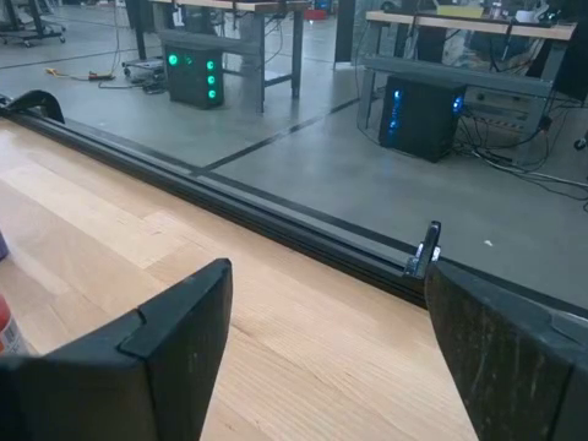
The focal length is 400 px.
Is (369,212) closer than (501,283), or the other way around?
(501,283)

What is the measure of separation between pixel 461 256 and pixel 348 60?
148.93 inches

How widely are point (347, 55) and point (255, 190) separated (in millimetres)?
3291

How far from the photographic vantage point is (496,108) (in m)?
2.587

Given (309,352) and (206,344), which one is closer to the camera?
(206,344)

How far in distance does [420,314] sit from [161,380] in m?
0.255

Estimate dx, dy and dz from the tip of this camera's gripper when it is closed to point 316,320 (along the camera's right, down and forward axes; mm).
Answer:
(6, 53, 171)

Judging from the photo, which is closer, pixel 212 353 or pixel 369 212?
pixel 212 353

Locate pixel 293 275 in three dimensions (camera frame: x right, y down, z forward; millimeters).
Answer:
(-1, 44, 321)

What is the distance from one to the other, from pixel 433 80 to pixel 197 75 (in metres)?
1.889

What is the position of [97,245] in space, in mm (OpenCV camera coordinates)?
(-174, 22, 348)

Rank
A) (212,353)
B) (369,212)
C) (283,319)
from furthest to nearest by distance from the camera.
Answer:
(369,212)
(283,319)
(212,353)

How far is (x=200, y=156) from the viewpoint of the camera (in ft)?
8.356

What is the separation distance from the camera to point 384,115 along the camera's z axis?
266.0 centimetres

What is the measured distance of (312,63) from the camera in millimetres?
4894

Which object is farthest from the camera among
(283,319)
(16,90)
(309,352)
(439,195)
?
(16,90)

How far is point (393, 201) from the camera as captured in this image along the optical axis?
2.165 meters

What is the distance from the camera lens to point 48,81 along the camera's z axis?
400.9cm

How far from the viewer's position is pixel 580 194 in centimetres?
238.2

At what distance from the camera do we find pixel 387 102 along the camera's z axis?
260.1cm

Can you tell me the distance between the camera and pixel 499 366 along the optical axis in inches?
2.96

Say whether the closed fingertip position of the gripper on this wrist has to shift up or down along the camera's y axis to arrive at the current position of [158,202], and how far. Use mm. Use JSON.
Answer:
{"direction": "up", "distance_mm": 37}

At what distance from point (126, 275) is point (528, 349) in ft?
0.998

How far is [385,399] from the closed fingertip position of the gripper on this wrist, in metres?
0.153

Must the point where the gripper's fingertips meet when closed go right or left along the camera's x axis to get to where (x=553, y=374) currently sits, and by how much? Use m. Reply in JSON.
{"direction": "right", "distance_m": 0.031}

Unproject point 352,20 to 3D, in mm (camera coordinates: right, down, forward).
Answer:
(677, -2327, 4548)

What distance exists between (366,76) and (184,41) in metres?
1.548
